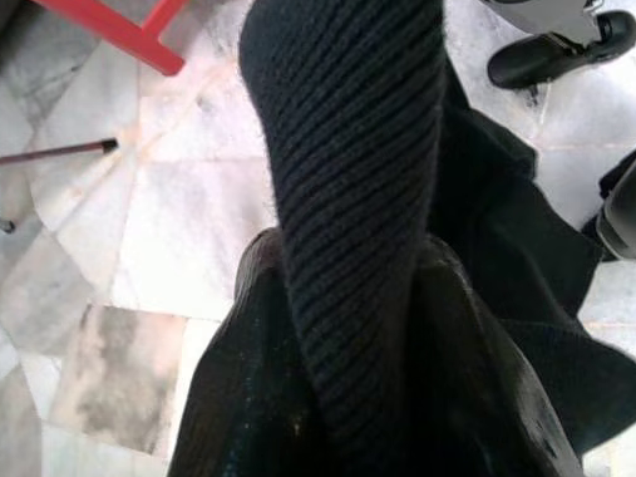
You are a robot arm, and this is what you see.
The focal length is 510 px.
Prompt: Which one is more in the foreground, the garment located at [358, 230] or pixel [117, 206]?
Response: garment located at [358, 230]

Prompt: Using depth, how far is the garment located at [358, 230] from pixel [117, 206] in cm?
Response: 114.0

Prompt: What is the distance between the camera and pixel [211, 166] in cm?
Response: 99.8

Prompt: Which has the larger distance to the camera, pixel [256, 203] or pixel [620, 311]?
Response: pixel [256, 203]

